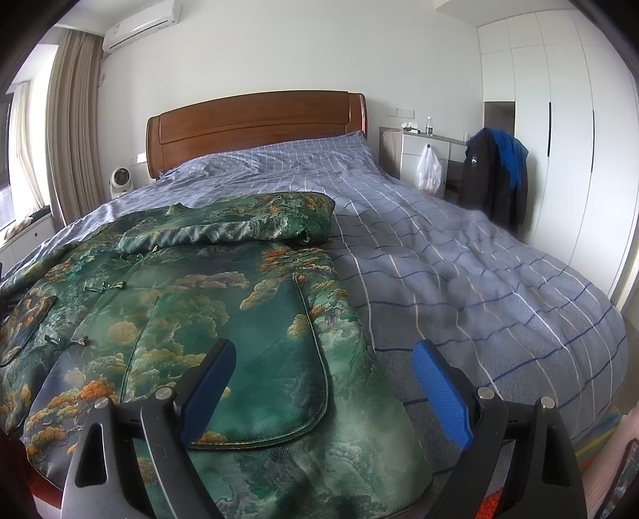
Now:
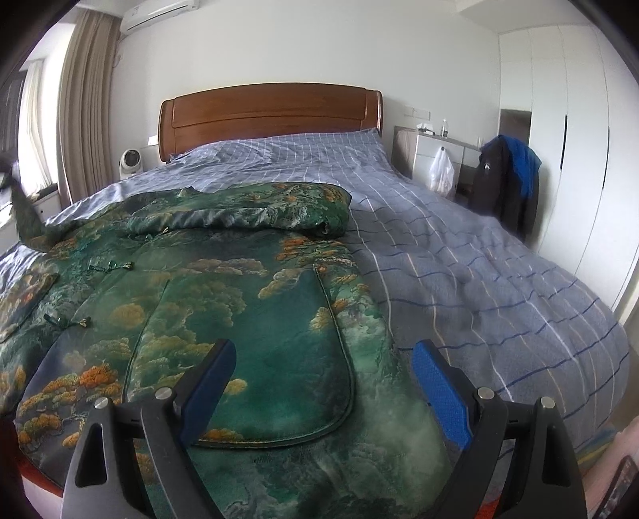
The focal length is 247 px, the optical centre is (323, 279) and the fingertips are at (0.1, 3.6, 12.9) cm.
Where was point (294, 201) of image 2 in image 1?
[276, 211]
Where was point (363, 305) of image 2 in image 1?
[339, 309]
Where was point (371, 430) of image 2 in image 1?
[346, 430]
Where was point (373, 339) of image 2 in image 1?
[347, 343]
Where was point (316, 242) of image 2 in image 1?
[298, 251]
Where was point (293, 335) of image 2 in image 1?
[272, 343]
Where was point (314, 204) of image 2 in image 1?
[294, 214]
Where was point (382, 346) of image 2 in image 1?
[356, 348]
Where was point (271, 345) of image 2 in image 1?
[252, 353]
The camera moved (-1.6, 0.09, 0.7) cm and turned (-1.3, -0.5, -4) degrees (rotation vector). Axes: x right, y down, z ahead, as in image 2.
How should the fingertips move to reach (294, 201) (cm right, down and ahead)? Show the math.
Same point in image 1: (276, 211)
Lens distortion: too large to triangulate
Depth by eye ≈ 30.6 cm
Right of the camera ≈ -3.7 cm
Down from the camera ≈ -10.2 cm
Offset = (right, down, depth) - fingertips = (-3.7, -10.2, 30.6) - (0.1, 3.6, 12.9) = (-3.8, -13.8, 17.7) cm
Between the fingers? no
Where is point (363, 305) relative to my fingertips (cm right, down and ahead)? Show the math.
Same point in image 1: (339, 309)
Lens distortion: small
Corrected for the turn = (339, 309) rotated by (1.3, 0.5, 4) degrees = (339, 304)
Parallax in x = 339 - 363 = -24 px
Pixels from centre = 339 - 323 = 16 px
Depth = (focal length · move right - pixels from centre · move ahead) / parallax = (247 · (-1.6) - 16 · 0.7) / (-24) = (-395.2 - 11.2) / (-24) = -406.4 / (-24) = 16.9 cm
Right of the camera = (x - centre x) · depth / focal length = (363 - 323) · 16.9 / 247 = 2.7 cm
Down from the camera = (y - centre y) · depth / focal length = (305 - 279) · 16.9 / 247 = 1.8 cm
Offset = (right, down, depth) - fingertips = (2.7, 1.8, 16.9) - (0.1, 3.6, 12.9) = (2.6, -1.8, 4.0) cm
Between the fingers? no
